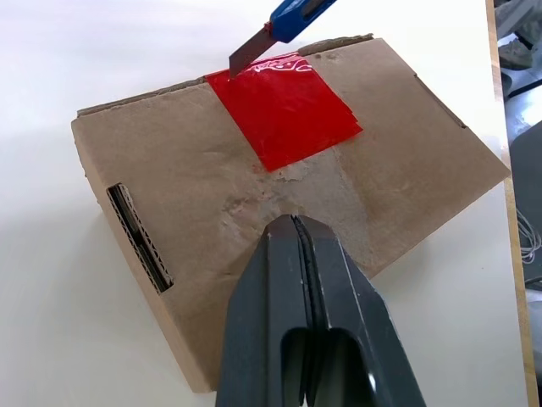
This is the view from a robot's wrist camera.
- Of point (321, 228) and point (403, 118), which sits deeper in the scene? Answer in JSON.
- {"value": "point (403, 118)"}
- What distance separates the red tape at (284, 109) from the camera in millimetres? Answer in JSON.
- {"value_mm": 127}
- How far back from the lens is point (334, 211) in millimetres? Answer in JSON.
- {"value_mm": 111}
